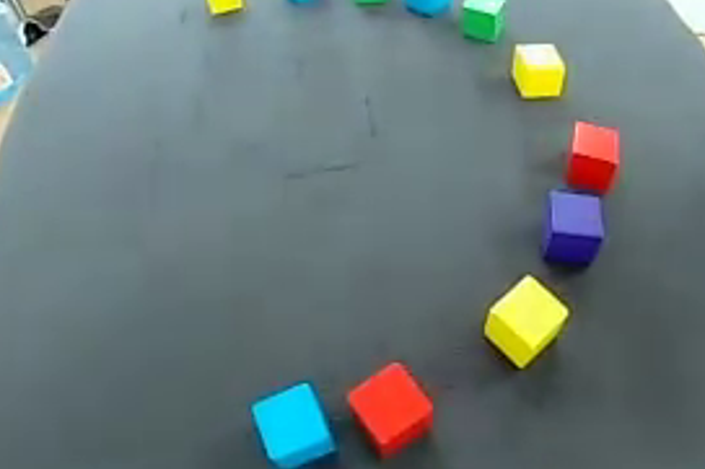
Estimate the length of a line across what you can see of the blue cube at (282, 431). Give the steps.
True size ≈ 3.3 cm
Opposite edges: (259, 441), (324, 415)
Apparent size = √((324 − 259)² + (441 − 415)²) = 70 px
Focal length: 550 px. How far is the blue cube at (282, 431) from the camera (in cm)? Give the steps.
Distance = focal length × true size / apparent size = 550 × 3.3 / 70 = 25.9 cm
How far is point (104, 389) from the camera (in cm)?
30.7
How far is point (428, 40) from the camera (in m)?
0.42
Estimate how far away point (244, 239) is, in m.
0.34
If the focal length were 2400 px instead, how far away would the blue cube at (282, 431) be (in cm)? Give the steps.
Distance = focal length × true size / apparent size = 2400 × 3.3 / 70 = 113.1 cm
